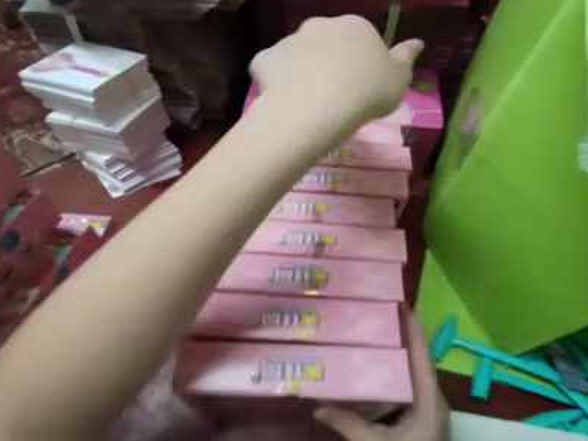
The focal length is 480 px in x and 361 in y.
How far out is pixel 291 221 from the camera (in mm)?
345

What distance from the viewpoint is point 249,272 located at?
1.039ft

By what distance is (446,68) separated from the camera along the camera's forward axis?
0.58 metres

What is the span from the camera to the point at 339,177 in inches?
14.82

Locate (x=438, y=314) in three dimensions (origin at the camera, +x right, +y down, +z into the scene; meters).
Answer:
(0.140, 0.119, 0.479)

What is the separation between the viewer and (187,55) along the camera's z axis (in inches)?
20.77

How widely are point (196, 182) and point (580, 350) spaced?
0.42 metres

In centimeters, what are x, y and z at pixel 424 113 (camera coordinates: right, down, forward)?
(14.4, -15.9, 52.1)

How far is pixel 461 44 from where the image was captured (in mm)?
575

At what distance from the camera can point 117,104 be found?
0.48 m

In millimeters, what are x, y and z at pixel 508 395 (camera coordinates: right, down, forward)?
(184, 197, 433)

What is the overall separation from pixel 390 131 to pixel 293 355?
0.26 metres

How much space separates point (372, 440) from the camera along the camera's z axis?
0.997 ft

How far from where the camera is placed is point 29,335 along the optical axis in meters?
0.20
